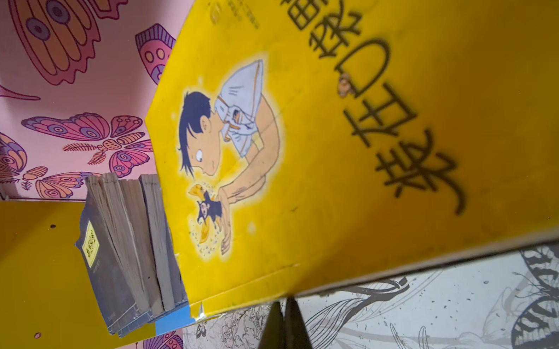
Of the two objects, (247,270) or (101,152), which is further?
(101,152)

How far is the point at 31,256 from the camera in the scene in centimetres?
31.6

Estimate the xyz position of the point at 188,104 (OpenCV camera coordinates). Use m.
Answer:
(-0.058, -0.042, 0.154)

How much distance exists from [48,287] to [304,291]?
389mm

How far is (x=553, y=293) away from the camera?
0.514 feet

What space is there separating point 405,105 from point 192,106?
0.124 metres

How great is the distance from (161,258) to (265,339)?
19.3 cm

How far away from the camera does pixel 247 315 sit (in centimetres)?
42.4

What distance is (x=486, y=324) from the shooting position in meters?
0.181

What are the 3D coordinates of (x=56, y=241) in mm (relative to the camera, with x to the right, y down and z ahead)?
(-311, 88, 336)

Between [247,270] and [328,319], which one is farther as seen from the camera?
[328,319]

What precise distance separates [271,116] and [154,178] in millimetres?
209

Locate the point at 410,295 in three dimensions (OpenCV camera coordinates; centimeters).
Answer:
(12.4, 10.8, 22.4)

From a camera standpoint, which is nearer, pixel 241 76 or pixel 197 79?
pixel 241 76

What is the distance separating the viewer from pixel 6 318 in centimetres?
27.9

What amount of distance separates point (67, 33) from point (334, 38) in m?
0.358

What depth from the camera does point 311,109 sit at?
0.087m

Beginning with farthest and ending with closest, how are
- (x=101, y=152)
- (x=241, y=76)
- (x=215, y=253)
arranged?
(x=101, y=152)
(x=215, y=253)
(x=241, y=76)

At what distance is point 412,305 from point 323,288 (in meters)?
0.189

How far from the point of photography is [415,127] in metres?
0.064

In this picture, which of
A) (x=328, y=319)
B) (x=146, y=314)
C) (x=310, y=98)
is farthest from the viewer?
(x=328, y=319)

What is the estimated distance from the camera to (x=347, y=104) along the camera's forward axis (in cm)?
7.7

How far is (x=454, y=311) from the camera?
19.6 centimetres
